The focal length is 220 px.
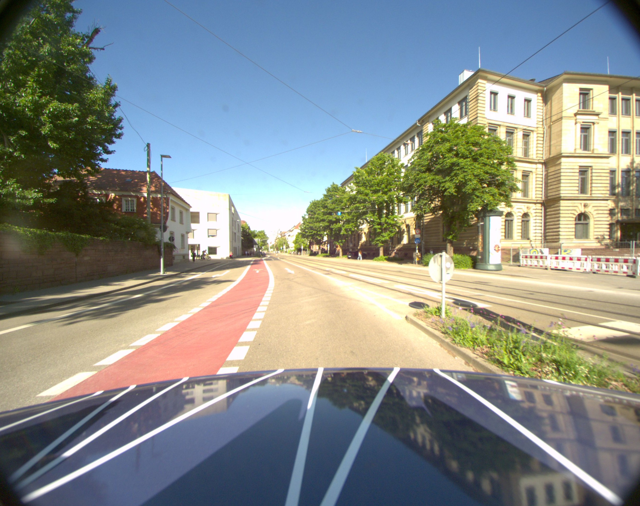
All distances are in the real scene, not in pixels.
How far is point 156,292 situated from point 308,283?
706cm

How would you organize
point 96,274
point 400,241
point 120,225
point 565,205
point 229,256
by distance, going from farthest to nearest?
point 229,256
point 400,241
point 565,205
point 120,225
point 96,274

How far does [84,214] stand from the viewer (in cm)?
1392

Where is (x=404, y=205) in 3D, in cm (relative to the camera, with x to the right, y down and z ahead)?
(1311, -786, 3543)

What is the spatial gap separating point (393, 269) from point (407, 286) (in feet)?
29.8

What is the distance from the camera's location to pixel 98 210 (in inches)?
649

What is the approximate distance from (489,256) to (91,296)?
23026mm

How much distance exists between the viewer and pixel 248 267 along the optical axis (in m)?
22.8

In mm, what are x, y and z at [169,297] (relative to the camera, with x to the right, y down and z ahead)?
(-6096, 1688, 9036)

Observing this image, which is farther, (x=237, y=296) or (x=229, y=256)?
(x=229, y=256)

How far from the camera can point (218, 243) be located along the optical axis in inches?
1840

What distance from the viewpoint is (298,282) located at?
12181 mm

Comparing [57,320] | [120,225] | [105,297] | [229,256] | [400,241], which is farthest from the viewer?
[229,256]

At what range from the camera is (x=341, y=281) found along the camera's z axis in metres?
12.0

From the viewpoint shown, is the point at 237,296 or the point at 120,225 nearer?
the point at 237,296

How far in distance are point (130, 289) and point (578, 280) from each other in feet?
76.4

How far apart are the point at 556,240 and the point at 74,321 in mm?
36733

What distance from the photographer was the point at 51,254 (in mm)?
10224

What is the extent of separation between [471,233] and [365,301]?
22.2m

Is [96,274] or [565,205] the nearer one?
[96,274]

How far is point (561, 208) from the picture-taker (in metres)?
23.6

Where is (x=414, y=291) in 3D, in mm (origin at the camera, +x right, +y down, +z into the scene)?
(3712, 1422, 8941)

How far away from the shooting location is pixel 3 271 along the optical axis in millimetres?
8351
